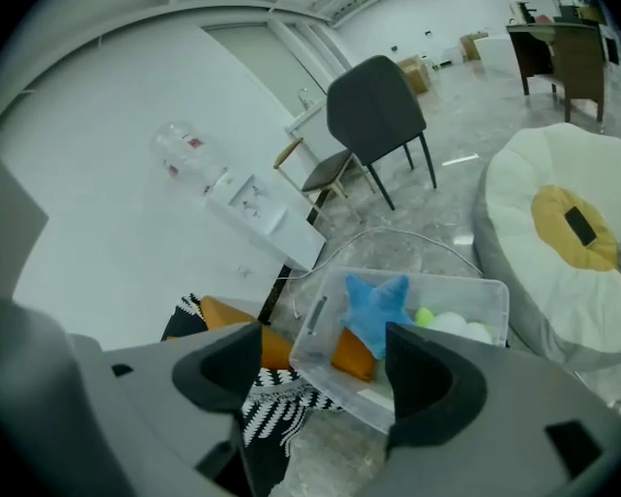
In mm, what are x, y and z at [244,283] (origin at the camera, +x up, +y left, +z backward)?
(-248, 468, -1122)

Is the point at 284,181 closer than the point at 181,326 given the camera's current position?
No

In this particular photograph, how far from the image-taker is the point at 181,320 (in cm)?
78.3

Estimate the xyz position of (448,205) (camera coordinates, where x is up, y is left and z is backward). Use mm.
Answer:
(232, -751, -719)

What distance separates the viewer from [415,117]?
1.731 ft

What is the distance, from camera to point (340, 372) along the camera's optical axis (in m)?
0.521

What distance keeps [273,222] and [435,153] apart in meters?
1.323

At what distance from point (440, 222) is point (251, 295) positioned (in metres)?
1.280

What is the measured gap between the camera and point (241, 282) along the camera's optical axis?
1.114m

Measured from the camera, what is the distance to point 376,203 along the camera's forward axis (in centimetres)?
113.4

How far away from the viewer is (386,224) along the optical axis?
965 mm

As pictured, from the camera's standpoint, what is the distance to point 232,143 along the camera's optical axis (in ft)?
3.494

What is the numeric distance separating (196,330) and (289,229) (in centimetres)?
82.3

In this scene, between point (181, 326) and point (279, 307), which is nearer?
point (181, 326)

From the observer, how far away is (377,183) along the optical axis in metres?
0.868

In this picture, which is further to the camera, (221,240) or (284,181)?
(284,181)

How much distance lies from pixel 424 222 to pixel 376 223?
308 mm

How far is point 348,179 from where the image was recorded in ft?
5.299

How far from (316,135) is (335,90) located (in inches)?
39.81

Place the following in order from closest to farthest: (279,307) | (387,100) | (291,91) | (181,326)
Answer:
1. (387,100)
2. (181,326)
3. (279,307)
4. (291,91)

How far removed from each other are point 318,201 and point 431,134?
129.6 centimetres

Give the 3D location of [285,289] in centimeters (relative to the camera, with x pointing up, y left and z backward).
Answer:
(-32.3, 19.8, -129.8)

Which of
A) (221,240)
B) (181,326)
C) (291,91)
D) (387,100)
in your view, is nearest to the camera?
(387,100)
